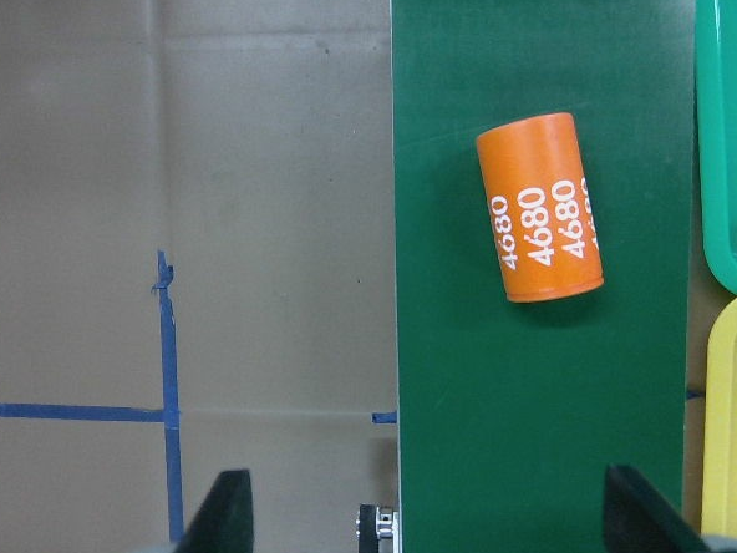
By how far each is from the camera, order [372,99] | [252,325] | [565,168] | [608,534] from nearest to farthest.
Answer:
1. [608,534]
2. [565,168]
3. [372,99]
4. [252,325]

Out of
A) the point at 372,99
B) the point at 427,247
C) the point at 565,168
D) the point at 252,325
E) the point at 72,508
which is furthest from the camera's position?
the point at 72,508

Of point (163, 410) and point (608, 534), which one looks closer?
point (608, 534)

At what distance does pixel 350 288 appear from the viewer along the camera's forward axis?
0.38 meters

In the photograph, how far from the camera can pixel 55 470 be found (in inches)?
16.32

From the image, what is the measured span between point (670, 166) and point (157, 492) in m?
0.38

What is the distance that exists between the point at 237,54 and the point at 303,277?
0.15m

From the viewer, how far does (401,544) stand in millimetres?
316

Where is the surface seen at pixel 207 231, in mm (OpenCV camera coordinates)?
(-107, -30, 385)

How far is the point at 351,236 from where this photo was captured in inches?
14.71

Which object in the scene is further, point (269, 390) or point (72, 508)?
point (72, 508)

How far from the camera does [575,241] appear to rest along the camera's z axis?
0.26 meters

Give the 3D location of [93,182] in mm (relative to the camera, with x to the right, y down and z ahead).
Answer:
(-184, -63, 390)

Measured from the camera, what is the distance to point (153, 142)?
383 mm

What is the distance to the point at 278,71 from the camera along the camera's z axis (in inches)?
14.49

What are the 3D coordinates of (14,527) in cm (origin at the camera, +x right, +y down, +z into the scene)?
(-25.5, 18.1, 42.3)

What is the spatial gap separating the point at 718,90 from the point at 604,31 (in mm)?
92

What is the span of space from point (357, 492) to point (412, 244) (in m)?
0.19

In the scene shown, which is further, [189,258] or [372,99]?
[189,258]

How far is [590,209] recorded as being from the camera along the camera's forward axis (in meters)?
0.28

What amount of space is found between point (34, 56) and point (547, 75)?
331 millimetres

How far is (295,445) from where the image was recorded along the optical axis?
1.289ft

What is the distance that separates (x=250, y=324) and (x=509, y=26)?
24.0 centimetres
